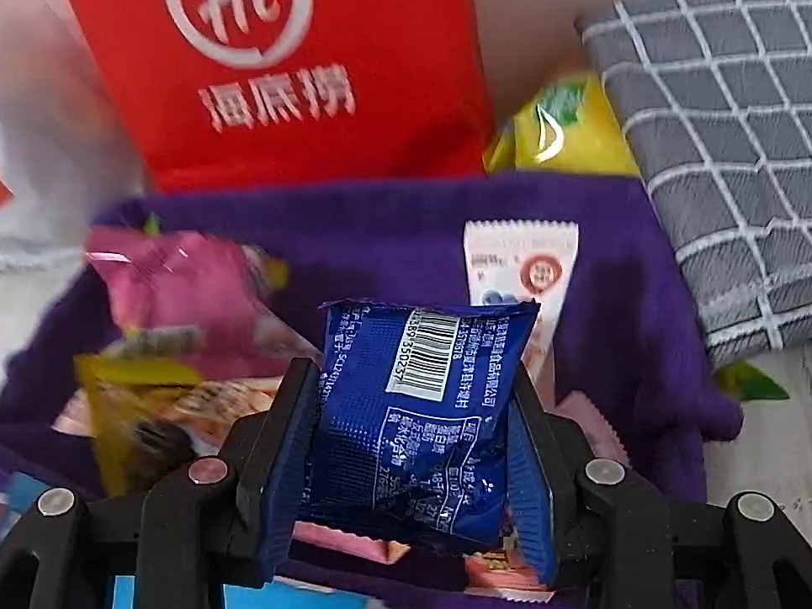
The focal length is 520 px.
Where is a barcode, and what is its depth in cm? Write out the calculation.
Position in the image: (427, 357)
Opposite edges: (397, 349), (451, 360)
Span in pixels = sqrt((451 - 397)**2 + (360 - 349)**2) = 55 px
True span ~ 1.2 cm
Distance = focal length * true span / span in pixels = 520 * 1.2 / 55 = 11.3 cm
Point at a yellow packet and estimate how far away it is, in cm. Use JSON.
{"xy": [565, 124], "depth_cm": 27.9}
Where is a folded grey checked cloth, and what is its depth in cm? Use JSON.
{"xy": [809, 166], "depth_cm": 22.1}
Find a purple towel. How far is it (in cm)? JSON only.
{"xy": [633, 309], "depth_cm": 20.4}
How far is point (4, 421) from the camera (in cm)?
20.4
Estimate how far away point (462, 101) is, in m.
0.27
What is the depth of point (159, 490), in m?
0.07
